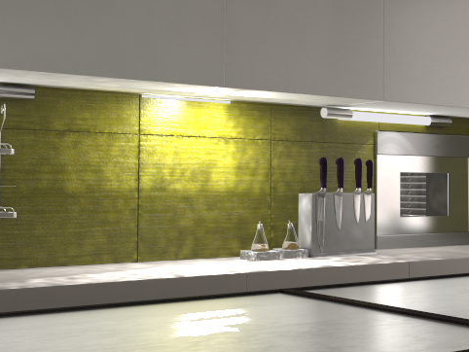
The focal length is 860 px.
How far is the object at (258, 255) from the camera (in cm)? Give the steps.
Edges: (240, 255), (281, 254)
Actual size: about 14.0 cm
Apparent size = sqrt((281 - 240)^2 + (255 - 254)^2) = 41 px
Distance = focal length * actual size / apparent size = 860 * 14.0 / 41 = 293.7 cm
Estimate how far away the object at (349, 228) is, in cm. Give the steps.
Edges: (297, 223), (375, 223)
Actual size: about 28.4 cm
Apparent size = 375 - 297 = 78 px
Distance = focal length * actual size / apparent size = 860 * 28.4 / 78 = 313.1 cm
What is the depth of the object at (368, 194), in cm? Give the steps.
Edges: (367, 160), (369, 219)
Actual size: about 22.0 cm
Apparent size = sqrt((369 - 367)^2 + (219 - 160)^2) = 59 px
Distance = focal length * actual size / apparent size = 860 * 22.0 / 59 = 320.7 cm
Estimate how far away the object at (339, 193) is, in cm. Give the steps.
Edges: (338, 157), (338, 229)
Actual size: about 25.9 cm
Apparent size = 229 - 157 = 72 px
Distance = focal length * actual size / apparent size = 860 * 25.9 / 72 = 309.4 cm
